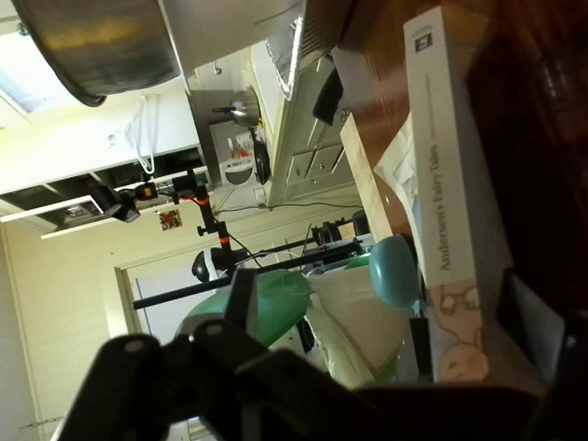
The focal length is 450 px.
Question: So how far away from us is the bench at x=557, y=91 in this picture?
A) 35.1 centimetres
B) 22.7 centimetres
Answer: B

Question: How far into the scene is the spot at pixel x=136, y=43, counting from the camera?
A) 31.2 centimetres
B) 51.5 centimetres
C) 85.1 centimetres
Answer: A

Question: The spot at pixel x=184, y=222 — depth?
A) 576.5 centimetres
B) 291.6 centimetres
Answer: B

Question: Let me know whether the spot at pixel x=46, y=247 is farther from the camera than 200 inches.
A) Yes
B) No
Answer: B

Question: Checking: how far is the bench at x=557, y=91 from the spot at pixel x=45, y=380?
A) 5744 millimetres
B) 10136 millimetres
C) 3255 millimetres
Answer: C

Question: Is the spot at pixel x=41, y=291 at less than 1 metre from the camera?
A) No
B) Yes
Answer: A

